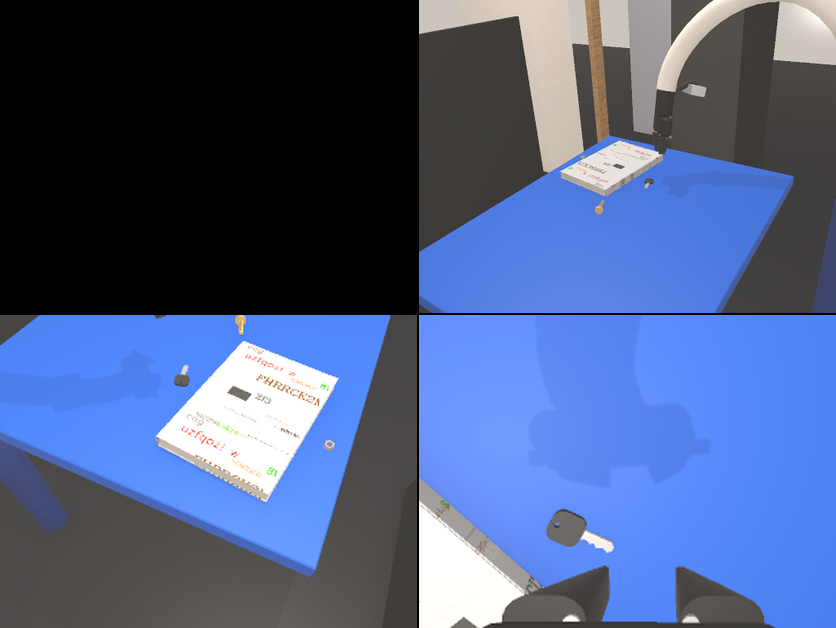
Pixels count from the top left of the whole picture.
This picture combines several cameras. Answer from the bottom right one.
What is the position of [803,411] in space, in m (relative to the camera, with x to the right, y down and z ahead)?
(0.124, -0.042, 0.239)

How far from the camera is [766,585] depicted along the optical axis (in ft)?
0.91

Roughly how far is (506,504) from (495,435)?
46mm

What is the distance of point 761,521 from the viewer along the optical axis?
260 millimetres

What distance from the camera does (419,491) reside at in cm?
22.6

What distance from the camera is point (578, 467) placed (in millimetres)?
240

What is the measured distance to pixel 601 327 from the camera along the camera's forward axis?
217 mm

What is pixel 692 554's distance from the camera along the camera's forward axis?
0.26m

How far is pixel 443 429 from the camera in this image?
22.8 centimetres

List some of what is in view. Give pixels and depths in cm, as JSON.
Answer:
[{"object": "key", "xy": [574, 531], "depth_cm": 24.8}]

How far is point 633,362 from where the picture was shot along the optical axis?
8.79 inches

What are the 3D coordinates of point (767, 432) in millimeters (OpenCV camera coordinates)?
(99, -28, 241)
